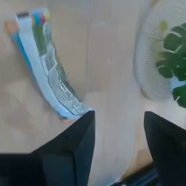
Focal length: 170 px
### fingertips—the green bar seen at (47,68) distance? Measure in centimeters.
10.1 centimeters

